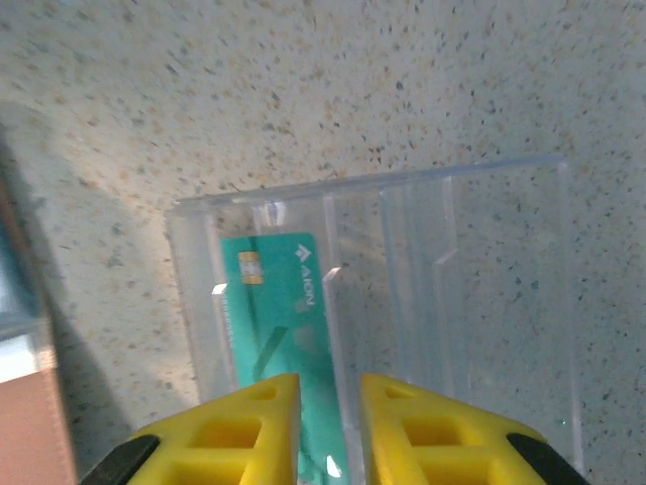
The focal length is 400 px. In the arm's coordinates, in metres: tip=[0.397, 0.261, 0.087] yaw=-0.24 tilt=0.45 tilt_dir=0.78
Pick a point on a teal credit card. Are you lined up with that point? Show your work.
Teal credit card: pixel (275, 300)
Spot straight below the gripper: (306, 353)
Offset right in the picture ≈ -0.009 m
Offset up in the picture ≈ 0.015 m
Picture right, in the arm's axes = (cos(yaw), sin(yaw)) = (cos(-0.24), sin(-0.24)) = (0.971, -0.238)
Picture up, in the arm's axes = (-sin(yaw), cos(yaw)) = (0.238, 0.971)
Move = offset right × picture right + offset up × picture up = -0.009 × (0.971, -0.238) + 0.015 × (0.238, 0.971) = (-0.005, 0.017) m
Goal = tip + move = (0.397, 0.261) + (-0.005, 0.017) = (0.392, 0.278) m
Length of the move = √((-0.005)² + 0.017²) = 0.018 m
Lined up (within 0.02 m)? 0.018 < 0.02, so yes
